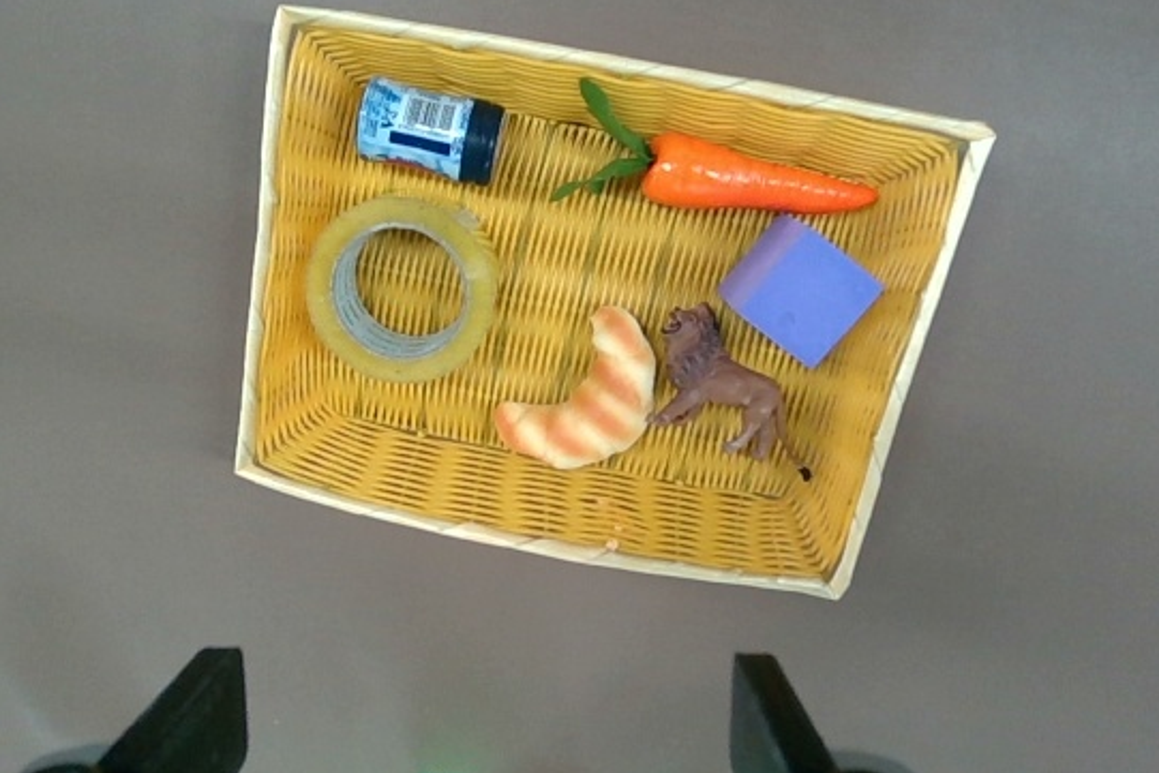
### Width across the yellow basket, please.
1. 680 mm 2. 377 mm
2. 377 mm

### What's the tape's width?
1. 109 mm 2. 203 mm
1. 109 mm

